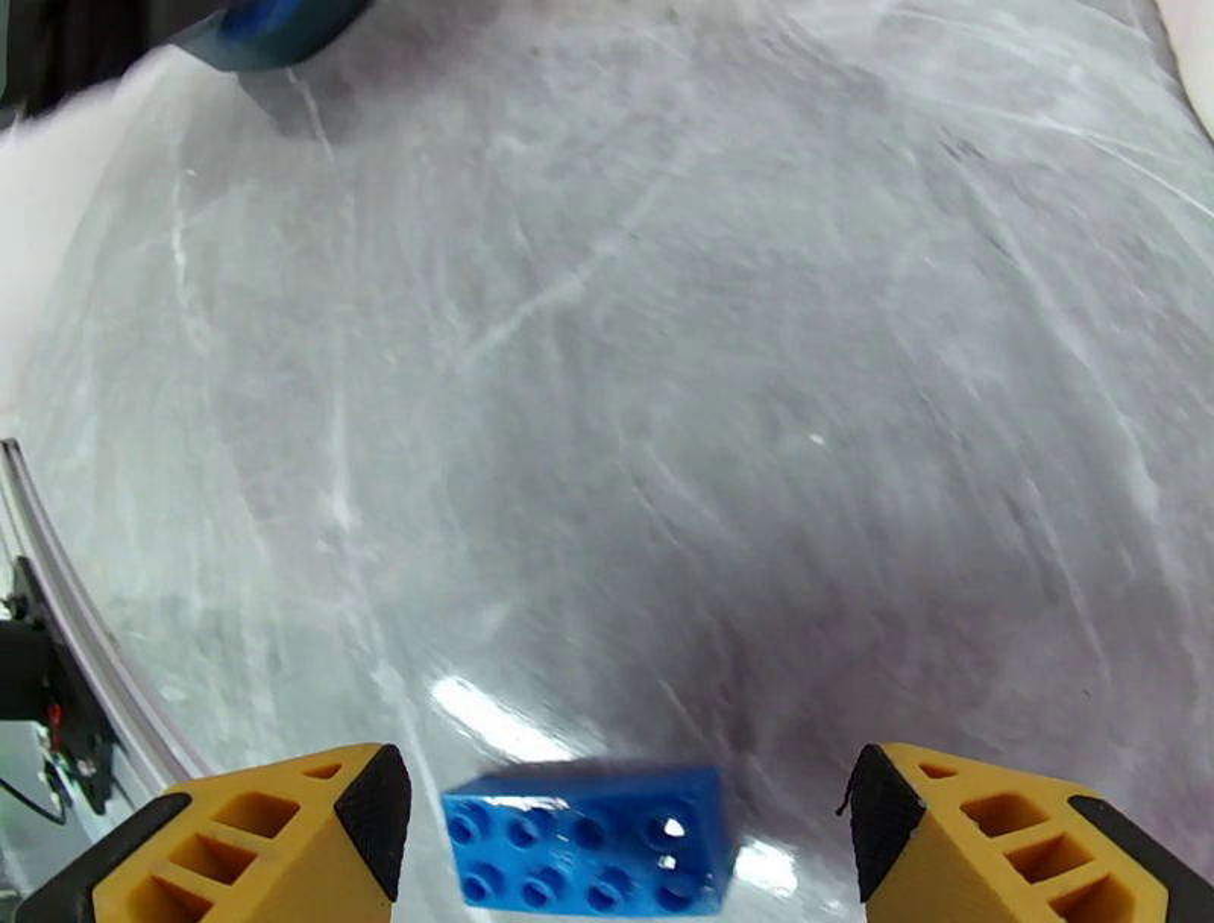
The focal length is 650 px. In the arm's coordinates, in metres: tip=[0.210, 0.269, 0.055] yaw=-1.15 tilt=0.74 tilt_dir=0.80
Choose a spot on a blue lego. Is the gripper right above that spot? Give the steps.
Blue lego: pixel (638, 844)
Spot straight below the gripper: (701, 723)
Offset right in the picture ≈ -0.008 m
Offset up in the picture ≈ -0.024 m
Picture right, in the arm's axes = (cos(yaw), sin(yaw)) = (cos(-1.15), sin(-1.15)) = (0.408, -0.913)
Picture up, in the arm's axes = (-sin(yaw), cos(yaw)) = (0.913, 0.408)
Move = offset right × picture right + offset up × picture up = -0.008 × (0.408, -0.913) + (-0.024) × (0.913, 0.408) = (-0.025, -0.002) m
New position = tip + move = (0.210, 0.269) + (-0.025, -0.002) = (0.185, 0.267) m
Distance to move = √((-0.025)² + (-0.002)²) = 0.025 m
Lined up (within 0.02 m)? 0.025 ≥ 0.02, so no
